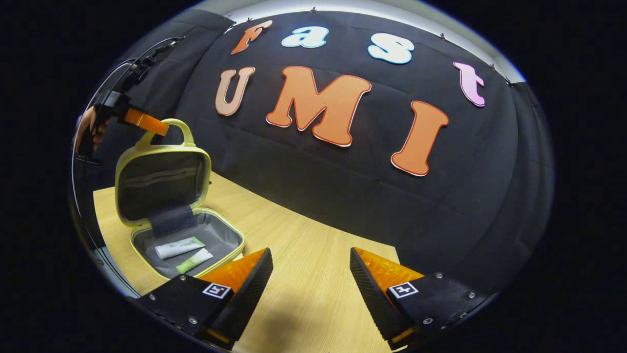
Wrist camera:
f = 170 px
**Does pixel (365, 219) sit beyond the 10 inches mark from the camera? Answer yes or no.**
yes

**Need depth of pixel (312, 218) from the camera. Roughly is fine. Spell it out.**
twenty-seven inches

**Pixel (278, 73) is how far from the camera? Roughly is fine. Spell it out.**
twenty-three inches

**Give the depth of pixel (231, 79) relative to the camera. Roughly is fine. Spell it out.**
twenty-five inches

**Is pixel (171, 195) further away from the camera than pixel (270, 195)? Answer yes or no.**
no

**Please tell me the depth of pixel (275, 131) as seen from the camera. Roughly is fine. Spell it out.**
twenty-five inches

